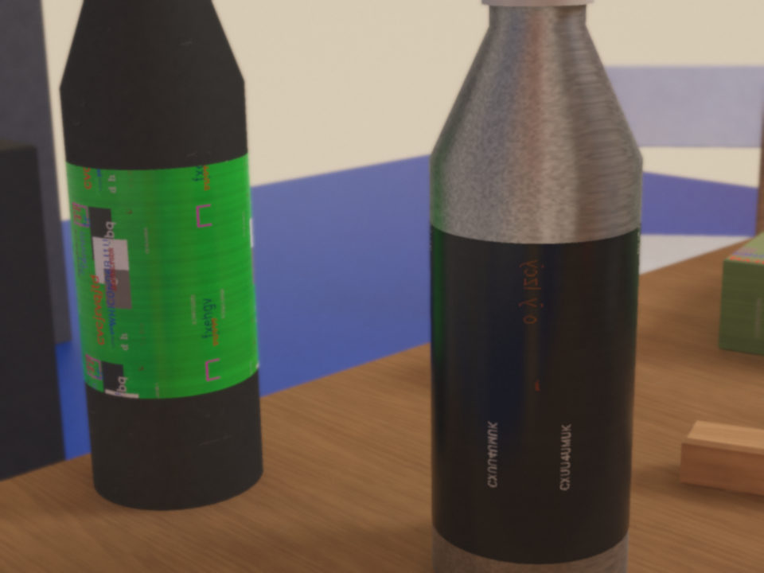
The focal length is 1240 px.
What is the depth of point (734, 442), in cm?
41.5
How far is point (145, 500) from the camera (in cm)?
41.2
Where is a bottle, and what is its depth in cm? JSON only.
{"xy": [533, 303], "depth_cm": 32.2}
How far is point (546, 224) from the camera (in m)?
0.316
